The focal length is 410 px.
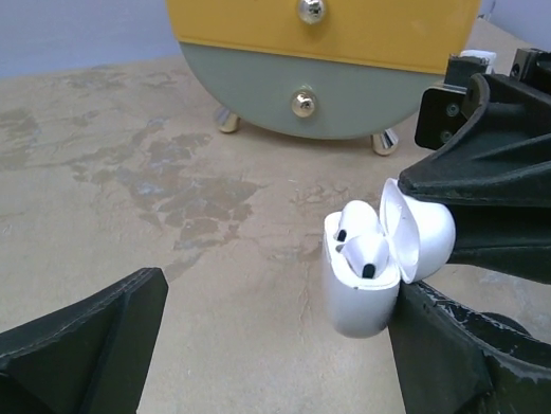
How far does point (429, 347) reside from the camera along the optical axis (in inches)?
3.80

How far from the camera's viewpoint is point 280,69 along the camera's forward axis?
13.15 inches

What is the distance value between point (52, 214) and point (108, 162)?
0.227 ft

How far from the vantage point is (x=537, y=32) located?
0.606m

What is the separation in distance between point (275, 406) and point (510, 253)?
151mm

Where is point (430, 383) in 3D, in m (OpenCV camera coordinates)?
(0.037, 0.042, 0.096)

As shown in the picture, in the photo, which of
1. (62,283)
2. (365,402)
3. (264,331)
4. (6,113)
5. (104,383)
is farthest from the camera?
(6,113)

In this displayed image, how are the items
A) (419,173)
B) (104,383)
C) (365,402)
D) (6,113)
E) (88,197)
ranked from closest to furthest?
(104,383)
(419,173)
(365,402)
(88,197)
(6,113)

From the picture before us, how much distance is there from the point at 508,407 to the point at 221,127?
0.366m

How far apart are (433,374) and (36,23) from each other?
54.7 cm

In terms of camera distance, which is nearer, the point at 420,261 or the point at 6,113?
the point at 420,261

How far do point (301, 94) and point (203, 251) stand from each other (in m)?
0.149

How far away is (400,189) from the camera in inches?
5.11

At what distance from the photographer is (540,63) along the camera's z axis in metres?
0.188

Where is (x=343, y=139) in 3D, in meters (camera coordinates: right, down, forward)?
(0.061, -0.061, 0.369)

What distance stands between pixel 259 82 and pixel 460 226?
0.817 ft

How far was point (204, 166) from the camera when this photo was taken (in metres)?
0.371

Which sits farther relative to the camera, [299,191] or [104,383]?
[299,191]

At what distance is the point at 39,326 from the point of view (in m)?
0.091

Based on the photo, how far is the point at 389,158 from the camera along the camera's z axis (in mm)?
387

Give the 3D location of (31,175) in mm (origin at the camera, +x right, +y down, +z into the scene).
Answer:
(-208, -27, 356)

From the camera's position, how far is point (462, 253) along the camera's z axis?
0.462ft

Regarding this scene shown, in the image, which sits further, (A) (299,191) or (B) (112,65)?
(B) (112,65)
